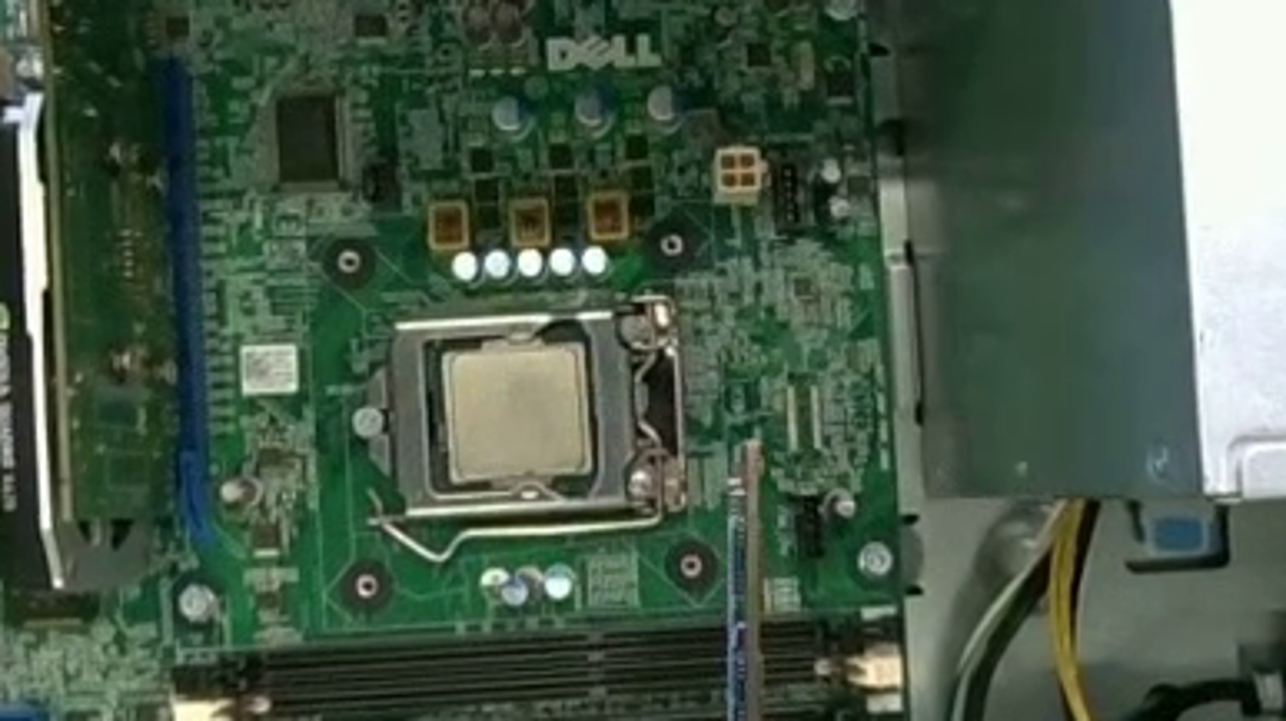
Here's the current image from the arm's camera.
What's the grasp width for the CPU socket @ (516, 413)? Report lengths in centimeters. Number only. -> 4.6
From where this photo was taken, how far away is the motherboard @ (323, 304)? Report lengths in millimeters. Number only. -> 305
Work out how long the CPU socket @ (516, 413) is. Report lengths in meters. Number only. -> 0.069
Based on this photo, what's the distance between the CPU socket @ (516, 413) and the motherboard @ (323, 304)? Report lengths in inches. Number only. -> 2.1
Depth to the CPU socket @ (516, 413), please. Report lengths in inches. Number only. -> 11.8
